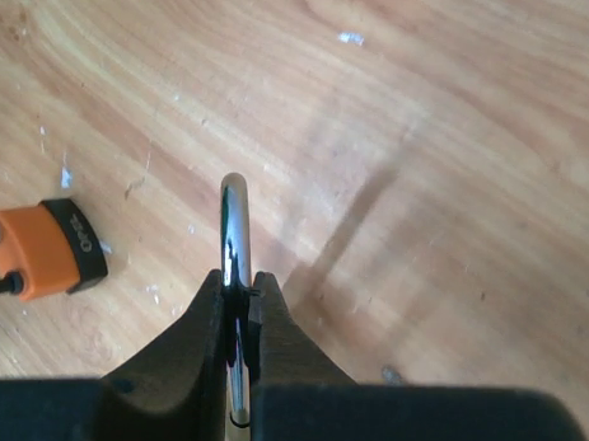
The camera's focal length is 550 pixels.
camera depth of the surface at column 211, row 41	0.219 m.
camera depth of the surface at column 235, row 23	0.213 m.
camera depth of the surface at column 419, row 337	0.196 m.
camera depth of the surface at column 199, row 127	0.227 m.
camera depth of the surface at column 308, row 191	0.208 m.
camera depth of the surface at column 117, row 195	0.253 m.
